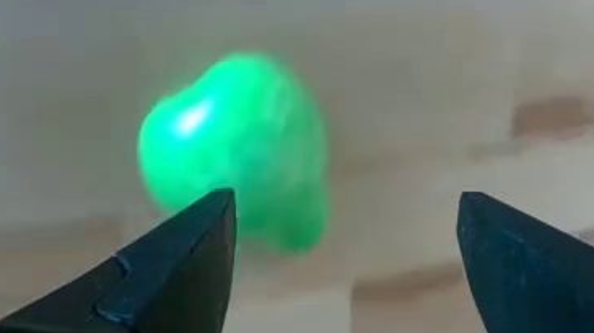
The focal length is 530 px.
Question: How much does the wrist need to advance for the fingertips to be even with the green fruit @ [233, 134]?
Answer: Around 2.1 centimeters

Question: Where is the green fruit @ [233, 134] left-right relative to the gripper fingers, and how far?
Answer: 2.5 centimeters to the left

Question: For alignment with the green fruit @ [233, 134], how much vertical motion in the tool frame does the gripper need?
Answer: 1.0 centimeters up

